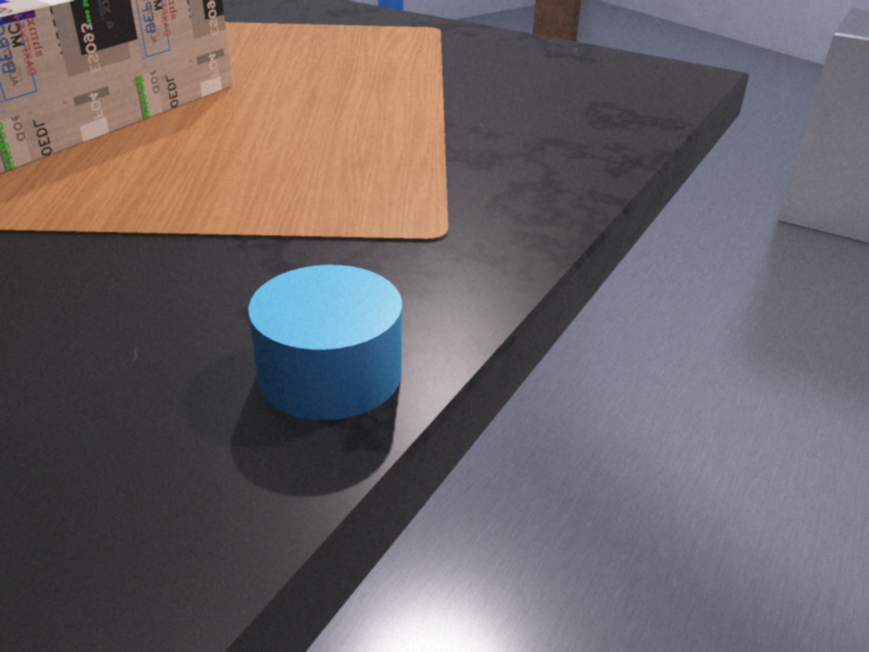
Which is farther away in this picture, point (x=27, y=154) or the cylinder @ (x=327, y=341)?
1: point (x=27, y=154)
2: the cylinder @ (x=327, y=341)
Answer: 1
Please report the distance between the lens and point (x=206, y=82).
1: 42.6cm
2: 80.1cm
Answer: 1
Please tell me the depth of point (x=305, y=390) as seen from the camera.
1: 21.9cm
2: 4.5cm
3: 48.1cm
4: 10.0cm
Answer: 1
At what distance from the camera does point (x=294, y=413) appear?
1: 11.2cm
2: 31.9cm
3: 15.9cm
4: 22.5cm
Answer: 4
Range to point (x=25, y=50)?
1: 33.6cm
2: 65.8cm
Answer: 1
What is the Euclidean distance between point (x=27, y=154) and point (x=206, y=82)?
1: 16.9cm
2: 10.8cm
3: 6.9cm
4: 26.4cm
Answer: 2
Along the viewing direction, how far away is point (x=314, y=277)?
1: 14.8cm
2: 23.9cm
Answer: 2
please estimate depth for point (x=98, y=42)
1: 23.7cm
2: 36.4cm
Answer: 2
